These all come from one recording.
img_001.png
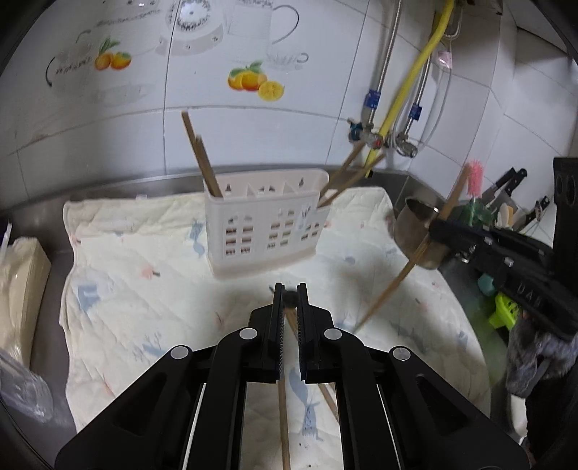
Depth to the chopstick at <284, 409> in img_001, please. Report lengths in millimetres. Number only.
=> 198
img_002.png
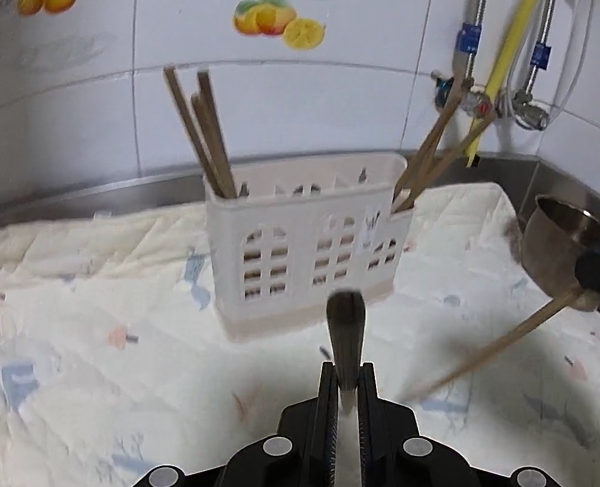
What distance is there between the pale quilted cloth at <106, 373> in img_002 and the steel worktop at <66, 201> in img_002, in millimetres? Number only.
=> 176
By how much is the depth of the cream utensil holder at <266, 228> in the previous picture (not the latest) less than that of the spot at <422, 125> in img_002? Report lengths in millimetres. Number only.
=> 171
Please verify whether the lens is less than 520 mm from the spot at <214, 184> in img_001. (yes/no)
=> yes
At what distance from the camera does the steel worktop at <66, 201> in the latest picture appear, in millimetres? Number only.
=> 325
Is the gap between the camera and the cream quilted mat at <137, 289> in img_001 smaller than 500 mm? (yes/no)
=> yes
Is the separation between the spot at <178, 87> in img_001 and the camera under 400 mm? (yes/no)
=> yes
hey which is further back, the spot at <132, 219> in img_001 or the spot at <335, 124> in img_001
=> spot at <335, 124> in img_001
